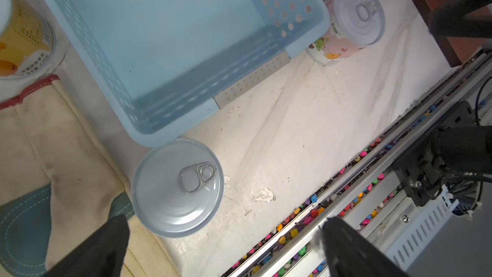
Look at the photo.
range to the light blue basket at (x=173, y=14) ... 247 millimetres
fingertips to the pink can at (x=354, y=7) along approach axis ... 211 millimetres
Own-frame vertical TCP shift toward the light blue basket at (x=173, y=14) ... Up
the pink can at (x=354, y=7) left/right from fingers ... Right by 154 millimetres
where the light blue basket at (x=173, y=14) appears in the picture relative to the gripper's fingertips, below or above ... Above
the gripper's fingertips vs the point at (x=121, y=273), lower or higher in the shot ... Higher
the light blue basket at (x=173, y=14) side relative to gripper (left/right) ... Left
